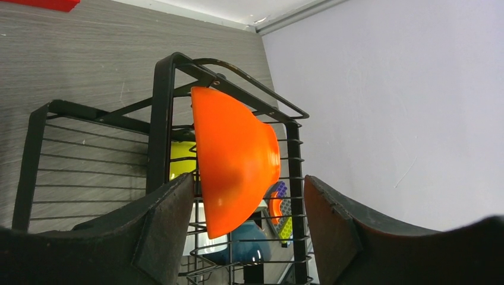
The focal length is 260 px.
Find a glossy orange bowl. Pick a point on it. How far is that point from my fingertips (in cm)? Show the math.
Where the fingertips would meet: at (247, 175), depth ≈ 14.9 cm
Glossy orange bowl: at (236, 142), depth ≈ 15.5 cm
Forward = object depth − fingertip depth = 15.5 − 14.9 = 0.6 cm
Right of the fingertips ≈ -0.7 cm
Down from the fingertips ≈ -1.9 cm
Total distance = √(forward² + right² + down²) = √(0.6² + (-0.7)² + (-1.9)²) = 2.1 cm
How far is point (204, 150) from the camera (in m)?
0.145
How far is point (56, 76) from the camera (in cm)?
32.6
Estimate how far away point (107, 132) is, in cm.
36.2
